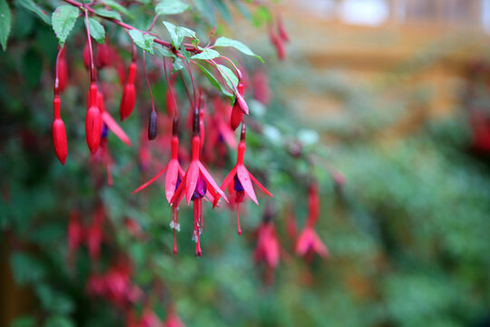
Need to know how long the drooping stem at pixel [90, 49] is before moving on. (Unit: millimeters) Roughly is fine.
About 28 mm
Range to the drooping stem at pixel [90, 49]? (Unit: millimeters) Roughly is fine.
About 247 mm
Which of the hanging flower bud at pixel [93, 121] and the pink fuchsia flower at pixel [197, 184] is the physically bigger object?
The pink fuchsia flower
Can you tell how far the hanging flower bud at pixel [93, 121] is from the camera? (Unit: millimeters) Roughly is fine.
About 246 mm
Quick one: depth of the pink fuchsia flower at pixel [197, 184]? (Unit: millimeters) Roughly is fine.
About 253 mm
